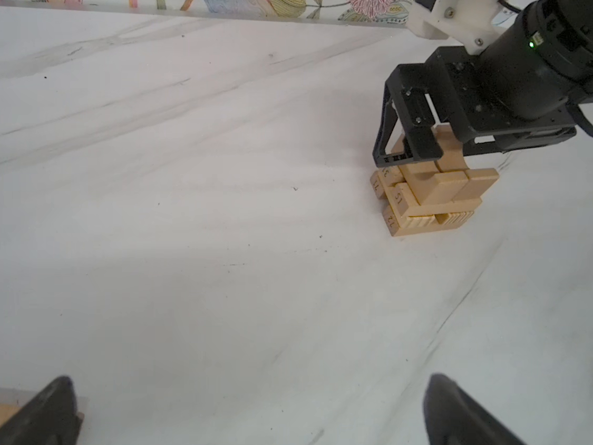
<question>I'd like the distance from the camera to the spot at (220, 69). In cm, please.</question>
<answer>Roughly 41.6 cm from the viewpoint.</answer>
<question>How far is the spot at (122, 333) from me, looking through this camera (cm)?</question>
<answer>The camera is 24.6 cm from the spot at (122, 333).</answer>
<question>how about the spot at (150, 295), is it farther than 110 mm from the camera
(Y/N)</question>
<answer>Y</answer>
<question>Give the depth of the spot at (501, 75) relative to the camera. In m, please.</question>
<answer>Somewhere near 0.246 m.</answer>
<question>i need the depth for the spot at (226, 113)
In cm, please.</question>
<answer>Roughly 38.0 cm.</answer>
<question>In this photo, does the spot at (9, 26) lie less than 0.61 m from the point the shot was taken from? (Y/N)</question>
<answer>Y</answer>
